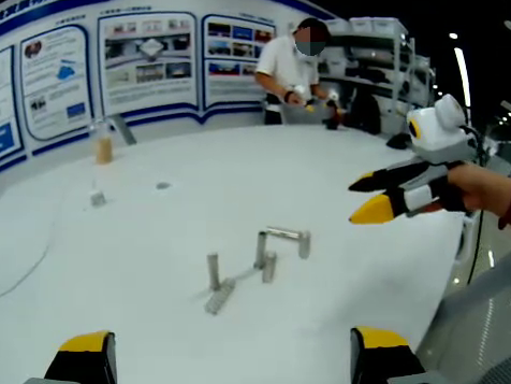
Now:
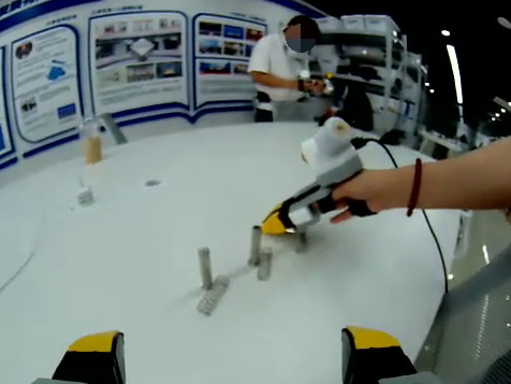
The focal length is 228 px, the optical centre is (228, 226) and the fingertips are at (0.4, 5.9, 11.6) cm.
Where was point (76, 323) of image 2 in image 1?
[86, 320]
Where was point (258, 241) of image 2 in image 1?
[263, 246]
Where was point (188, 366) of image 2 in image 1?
[195, 362]
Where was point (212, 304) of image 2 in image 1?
[219, 304]
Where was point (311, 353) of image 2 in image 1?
[315, 352]
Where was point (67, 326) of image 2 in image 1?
[77, 321]
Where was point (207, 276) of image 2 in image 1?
[215, 279]
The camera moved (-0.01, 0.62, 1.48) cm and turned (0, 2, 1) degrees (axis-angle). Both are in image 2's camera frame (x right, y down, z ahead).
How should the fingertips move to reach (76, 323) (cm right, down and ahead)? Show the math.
In image 1: (86, 320)
Lens distortion: too large to triangulate
Depth by eye ≈ 21.3 cm
Right of the camera ≈ -18.5 cm
Down from the camera ≈ 11.8 cm
From the fingertips = (right, down, depth) - fingertips = (-18.5, 11.8, 21.3) - (0.4, 5.9, 11.6) = (-18.9, 5.9, 9.7) cm
Would closing now pinch that exact spot? no
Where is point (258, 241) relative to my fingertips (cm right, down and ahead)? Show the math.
In image 1: (263, 246)
Lens distortion: small
Corrected for the turn = (263, 246) rotated by (0, -2, -1) degrees = (255, 245)
Shift in y = 245 - 241 = 4 px, too small to triangulate
Depth by eye ≈ 28.0 cm
Right of the camera = (x - centre x) · depth / focal length = (258 - 228) · 28.0 / 228 = 3.7 cm
Down from the camera = (y - centre y) · depth / focal length = (241 - 226) · 28.0 / 228 = 1.8 cm
From the fingertips = (right, down, depth) - fingertips = (3.7, 1.8, 28.0) - (0.4, 5.9, 11.6) = (3.3, -4.1, 16.4) cm
Would closing now pinch that exact spot? no
